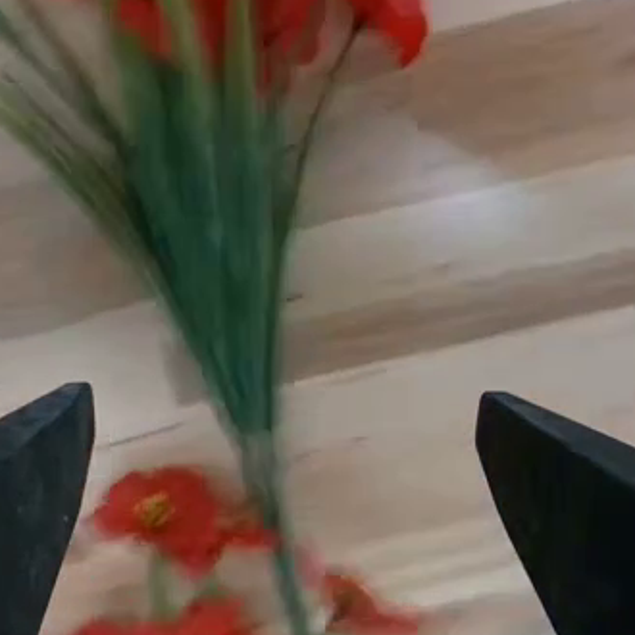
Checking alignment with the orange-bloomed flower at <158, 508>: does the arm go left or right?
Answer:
The orange-bloomed flower at <158, 508> is positioned to the gripper's left.
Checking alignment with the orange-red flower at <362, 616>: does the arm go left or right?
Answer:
The orange-red flower at <362, 616> is positioned to the gripper's right.
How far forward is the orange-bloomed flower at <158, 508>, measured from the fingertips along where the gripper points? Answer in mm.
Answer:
The gripper's remaining advance to be level with the orange-bloomed flower at <158, 508> is 53 mm.
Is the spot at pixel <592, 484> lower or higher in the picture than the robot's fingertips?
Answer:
In the picture, the spot at pixel <592, 484> appears lower than the robot's fingertips.
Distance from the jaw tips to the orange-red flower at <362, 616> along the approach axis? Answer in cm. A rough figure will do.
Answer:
The orange-red flower at <362, 616> lies ahead of the gripper tips, along the gripper axis, by 3 cm.
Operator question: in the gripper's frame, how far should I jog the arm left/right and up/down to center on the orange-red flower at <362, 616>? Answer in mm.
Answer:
The in-plane displacement from the gripper axis to the orange-red flower at <362, 616> amounts to 23 mm to the right and 78 mm down.
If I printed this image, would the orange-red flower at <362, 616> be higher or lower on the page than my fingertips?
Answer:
In the image, the orange-red flower at <362, 616> appears lower than the fingertips.
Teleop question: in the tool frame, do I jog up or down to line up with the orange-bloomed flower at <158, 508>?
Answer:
In gripper coordinates, the vertical direction toward the orange-bloomed flower at <158, 508> is down.
